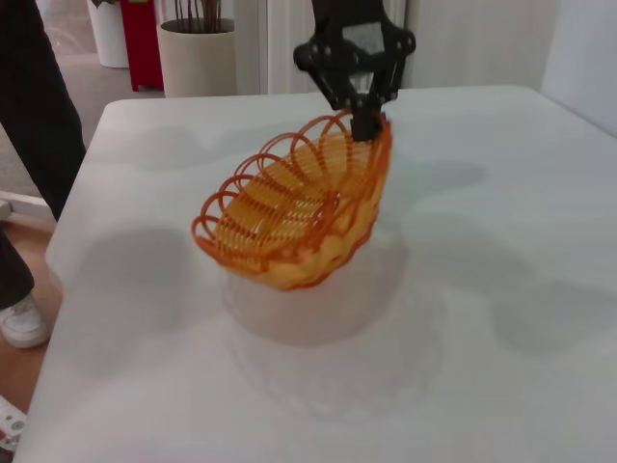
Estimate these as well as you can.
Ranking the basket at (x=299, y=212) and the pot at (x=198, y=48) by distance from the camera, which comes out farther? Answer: pot
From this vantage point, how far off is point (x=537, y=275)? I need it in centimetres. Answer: 43.3
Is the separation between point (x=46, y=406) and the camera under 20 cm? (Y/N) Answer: N
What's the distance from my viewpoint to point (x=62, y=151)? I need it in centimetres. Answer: 121.4
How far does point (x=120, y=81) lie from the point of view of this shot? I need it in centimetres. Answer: 283.3
